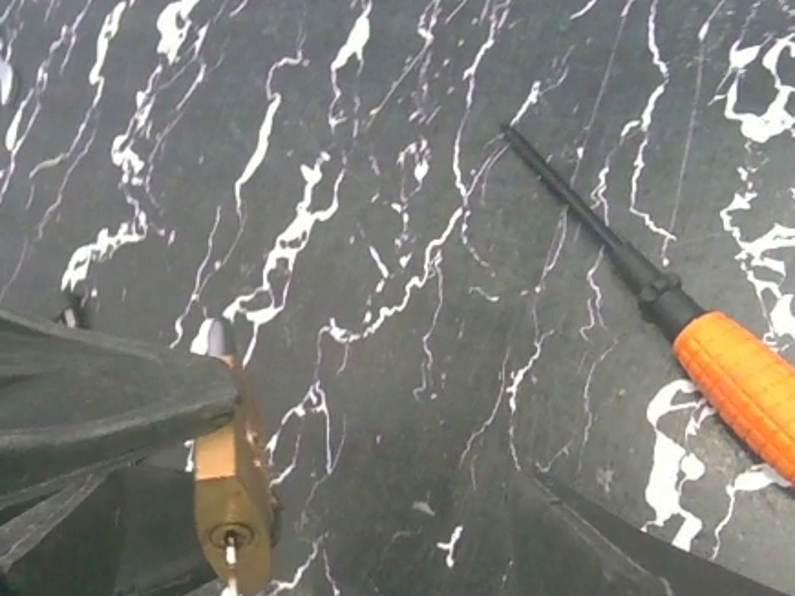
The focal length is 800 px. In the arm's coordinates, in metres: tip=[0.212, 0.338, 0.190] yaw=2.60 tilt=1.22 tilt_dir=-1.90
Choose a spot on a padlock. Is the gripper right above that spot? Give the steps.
Padlock: at (233, 489)
Going straight down, the gripper lands at: (284, 480)
Offset right in the picture ≈ -0.001 m
Offset up in the picture ≈ -0.004 m
Picture right, in the arm's axes = (cos(yaw), sin(yaw)) = (cos(2.60), sin(2.60)) = (-0.857, 0.516)
Picture up, in the arm's axes = (-sin(yaw), cos(yaw)) = (-0.516, -0.857)
Move = offset right * picture right + offset up * picture up = -0.001 * (-0.857, 0.516) + (-0.004) * (-0.516, -0.857) = (0.003, 0.003) m
New position = tip + move = (0.212, 0.338) + (0.003, 0.003) = (0.215, 0.341) m
Distance to move = sqrt(0.003^2 + 0.003^2) = 0.004 m
Lined up (within 0.02 m)? 0.004 < 0.02, so yes
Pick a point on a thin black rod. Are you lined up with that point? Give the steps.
Thin black rod: at (585, 216)
Going straight down, the gripper lands at: (284, 480)
Offset right in the picture ≈ 0.033 m
Offset up in the picture ≈ 0.121 m
Picture right, in the arm's axes = (cos(yaw), sin(yaw)) = (cos(2.60), sin(2.60)) = (-0.857, 0.516)
Picture up, in the arm's axes = (-sin(yaw), cos(yaw)) = (-0.516, -0.857)
Move = offset right * picture right + offset up * picture up = 0.033 * (-0.857, 0.516) + 0.121 * (-0.516, -0.857) = (-0.091, -0.087) m
New position = tip + move = (0.212, 0.338) + (-0.091, -0.087) = (0.121, 0.251) m
Distance to move = sqrt((-0.091)^2 + (-0.087)^2) = 0.126 m
Lined up (within 0.02 m)? 0.126 >= 0.02, so no
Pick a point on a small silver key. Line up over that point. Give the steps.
Small silver key: at (234, 571)
Going straight down, the gripper lands at: (284, 480)
Offset right in the picture ≈ -0.010 m
Offset up in the picture ≈ -0.016 m
Picture right, in the arm's axes = (cos(yaw), sin(yaw)) = (cos(2.60), sin(2.60)) = (-0.857, 0.516)
Picture up, in the arm's axes = (-sin(yaw), cos(yaw)) = (-0.516, -0.857)
Move = offset right * picture right + offset up * picture up = -0.010 * (-0.857, 0.516) + (-0.016) * (-0.516, -0.857) = (0.017, 0.009) m
New position = tip + move = (0.212, 0.338) + (0.017, 0.009) = (0.229, 0.347) m
Distance to move = sqrt(0.017^2 + 0.009^2) = 0.019 m
Lined up already (within 0.02 m)? 0.019 < 0.02, so yes
